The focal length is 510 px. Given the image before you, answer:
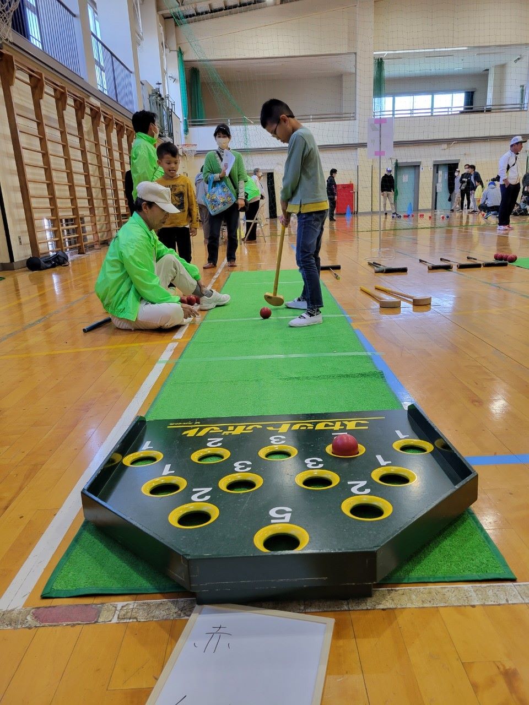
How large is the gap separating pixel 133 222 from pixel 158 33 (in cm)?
1560

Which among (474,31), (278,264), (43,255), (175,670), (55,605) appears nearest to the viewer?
(175,670)

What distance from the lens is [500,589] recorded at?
123 cm

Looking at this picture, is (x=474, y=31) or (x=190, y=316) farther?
(x=474, y=31)

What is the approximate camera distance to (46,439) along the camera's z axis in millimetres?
2176

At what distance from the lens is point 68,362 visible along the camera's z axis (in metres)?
3.26

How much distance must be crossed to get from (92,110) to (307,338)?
9.65m

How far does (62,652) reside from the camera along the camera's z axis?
1123 mm

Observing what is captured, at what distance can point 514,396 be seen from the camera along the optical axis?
2.37 m

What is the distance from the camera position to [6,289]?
20.6 feet

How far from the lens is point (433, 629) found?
1.13 meters

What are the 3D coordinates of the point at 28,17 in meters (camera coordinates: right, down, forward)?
(-3.78, -5.39, 8.21)

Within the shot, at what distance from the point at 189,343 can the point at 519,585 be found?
8.71 ft

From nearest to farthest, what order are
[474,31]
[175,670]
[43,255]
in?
[175,670], [43,255], [474,31]

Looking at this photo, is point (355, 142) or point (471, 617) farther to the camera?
point (355, 142)

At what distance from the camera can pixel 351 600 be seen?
4.04 feet

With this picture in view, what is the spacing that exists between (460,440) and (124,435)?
1.27 meters

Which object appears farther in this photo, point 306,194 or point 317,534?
point 306,194

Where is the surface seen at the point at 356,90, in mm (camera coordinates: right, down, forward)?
(3522, -10019, 19500)

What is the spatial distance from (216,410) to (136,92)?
13901mm

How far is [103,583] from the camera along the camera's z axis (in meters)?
1.30

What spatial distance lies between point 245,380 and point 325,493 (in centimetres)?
128

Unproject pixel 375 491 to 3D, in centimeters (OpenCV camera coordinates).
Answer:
(33, 41, 150)
